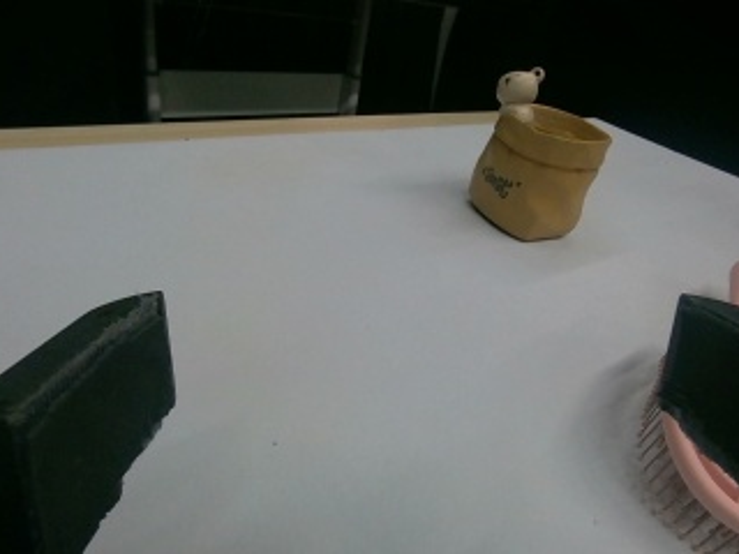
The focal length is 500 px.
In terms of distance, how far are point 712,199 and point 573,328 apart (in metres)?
0.359

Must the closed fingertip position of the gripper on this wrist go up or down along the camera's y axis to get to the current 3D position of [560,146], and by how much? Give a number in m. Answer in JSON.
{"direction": "up", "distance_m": 0.091}

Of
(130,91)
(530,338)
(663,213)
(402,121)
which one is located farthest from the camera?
(130,91)

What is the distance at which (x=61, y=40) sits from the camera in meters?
1.208

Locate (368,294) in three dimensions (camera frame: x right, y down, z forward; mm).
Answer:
(-1, 10, 274)

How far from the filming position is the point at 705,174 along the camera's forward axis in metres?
0.598

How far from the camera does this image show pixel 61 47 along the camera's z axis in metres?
1.216

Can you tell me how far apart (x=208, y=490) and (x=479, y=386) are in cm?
12.4

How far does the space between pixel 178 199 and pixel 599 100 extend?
3.467 ft

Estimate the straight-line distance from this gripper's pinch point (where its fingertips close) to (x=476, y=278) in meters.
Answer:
0.203

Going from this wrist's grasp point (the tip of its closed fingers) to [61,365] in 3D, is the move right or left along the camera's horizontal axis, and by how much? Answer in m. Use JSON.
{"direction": "left", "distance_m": 0.047}

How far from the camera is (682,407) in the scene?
0.082 metres

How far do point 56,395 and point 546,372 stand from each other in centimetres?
22.9

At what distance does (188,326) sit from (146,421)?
160 millimetres

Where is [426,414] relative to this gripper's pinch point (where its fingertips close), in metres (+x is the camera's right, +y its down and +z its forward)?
(0.014, 0.050, 0.097)

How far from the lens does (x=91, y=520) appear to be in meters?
0.063

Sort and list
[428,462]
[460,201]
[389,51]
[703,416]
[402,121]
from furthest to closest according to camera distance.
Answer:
[389,51] > [402,121] > [460,201] > [428,462] > [703,416]

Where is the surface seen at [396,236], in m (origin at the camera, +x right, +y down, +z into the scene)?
(0.018, -0.027, 0.334)

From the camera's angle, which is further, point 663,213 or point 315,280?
point 663,213

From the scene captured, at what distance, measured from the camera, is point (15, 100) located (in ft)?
4.048

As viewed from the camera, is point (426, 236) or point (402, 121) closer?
point (426, 236)

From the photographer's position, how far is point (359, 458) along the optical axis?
0.613ft

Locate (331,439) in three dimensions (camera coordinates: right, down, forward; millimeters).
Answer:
(-15, 62, 192)

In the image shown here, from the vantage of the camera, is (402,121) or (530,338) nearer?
(530,338)

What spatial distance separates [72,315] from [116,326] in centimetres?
18.0

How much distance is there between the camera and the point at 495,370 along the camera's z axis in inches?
9.49

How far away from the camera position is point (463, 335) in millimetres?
259
